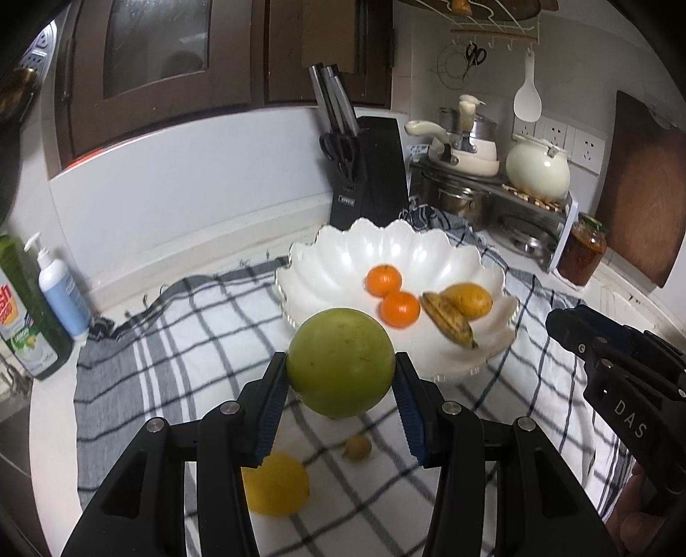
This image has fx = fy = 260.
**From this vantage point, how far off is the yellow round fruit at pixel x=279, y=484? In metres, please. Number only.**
0.139

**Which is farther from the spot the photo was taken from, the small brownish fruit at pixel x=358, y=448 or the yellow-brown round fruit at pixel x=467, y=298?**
yellow-brown round fruit

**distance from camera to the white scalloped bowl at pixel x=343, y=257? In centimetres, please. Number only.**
38.4

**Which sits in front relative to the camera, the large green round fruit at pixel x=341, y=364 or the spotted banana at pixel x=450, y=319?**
large green round fruit

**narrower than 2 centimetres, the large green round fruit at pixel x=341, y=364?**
No.

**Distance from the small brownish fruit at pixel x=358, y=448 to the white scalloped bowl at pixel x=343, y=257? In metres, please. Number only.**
0.264

